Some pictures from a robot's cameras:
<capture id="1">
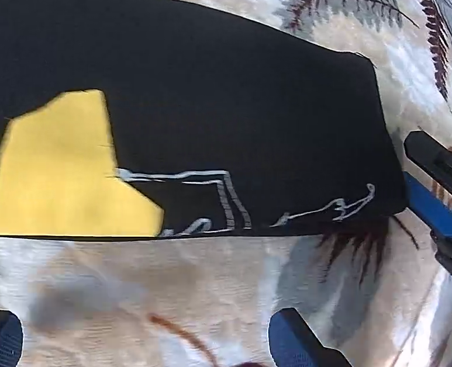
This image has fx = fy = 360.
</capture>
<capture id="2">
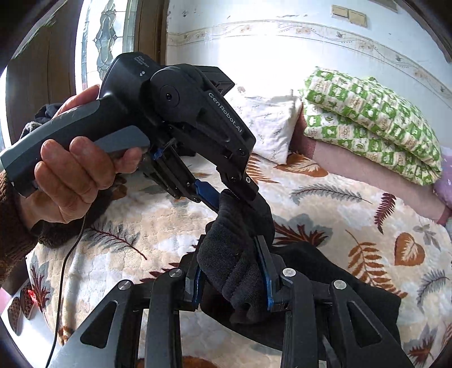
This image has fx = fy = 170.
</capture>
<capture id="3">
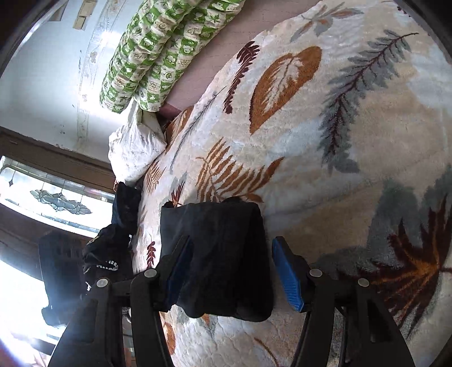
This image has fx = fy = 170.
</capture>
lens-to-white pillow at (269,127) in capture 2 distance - 46.3cm
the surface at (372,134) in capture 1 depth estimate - 21.1cm
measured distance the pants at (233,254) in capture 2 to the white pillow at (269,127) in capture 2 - 44.2cm
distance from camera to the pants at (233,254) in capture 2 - 10.0cm
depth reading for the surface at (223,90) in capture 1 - 16.2cm
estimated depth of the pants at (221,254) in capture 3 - 16.0cm
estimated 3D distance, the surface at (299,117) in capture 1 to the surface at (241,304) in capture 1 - 9.5cm
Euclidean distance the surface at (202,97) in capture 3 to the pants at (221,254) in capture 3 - 46.1cm
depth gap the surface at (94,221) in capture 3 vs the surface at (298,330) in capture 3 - 87.3cm
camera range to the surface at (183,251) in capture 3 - 10.0cm
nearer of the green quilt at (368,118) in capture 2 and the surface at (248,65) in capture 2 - the green quilt at (368,118) in capture 2
